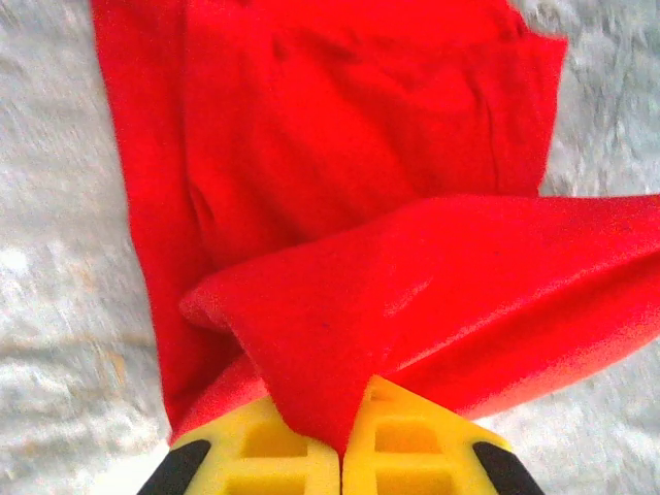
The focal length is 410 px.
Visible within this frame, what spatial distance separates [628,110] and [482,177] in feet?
0.59

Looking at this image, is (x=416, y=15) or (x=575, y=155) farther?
(x=575, y=155)

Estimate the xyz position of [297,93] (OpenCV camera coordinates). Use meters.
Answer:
(-0.020, -0.084, 0.218)

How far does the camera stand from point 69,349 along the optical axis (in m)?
0.18

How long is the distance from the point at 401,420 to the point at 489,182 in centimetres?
24.0

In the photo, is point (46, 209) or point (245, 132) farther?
point (245, 132)

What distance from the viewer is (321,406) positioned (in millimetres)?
74

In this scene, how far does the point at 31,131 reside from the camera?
0.563 feet

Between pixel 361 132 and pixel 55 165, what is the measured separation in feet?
0.51

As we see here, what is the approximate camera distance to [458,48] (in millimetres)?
259

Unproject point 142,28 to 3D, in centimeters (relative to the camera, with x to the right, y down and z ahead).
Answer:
(-8.8, -10.1, 18.3)

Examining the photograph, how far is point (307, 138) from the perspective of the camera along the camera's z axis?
0.22 meters

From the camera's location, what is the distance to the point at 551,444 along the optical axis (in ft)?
1.09

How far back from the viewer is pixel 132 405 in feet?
0.65

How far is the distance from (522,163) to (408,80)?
106mm

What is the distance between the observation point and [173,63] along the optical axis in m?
0.19

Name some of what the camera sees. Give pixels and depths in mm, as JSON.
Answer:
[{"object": "red t-shirt", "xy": [341, 206], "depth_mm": 232}]

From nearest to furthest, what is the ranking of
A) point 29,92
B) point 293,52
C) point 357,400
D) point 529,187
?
1. point 357,400
2. point 29,92
3. point 293,52
4. point 529,187
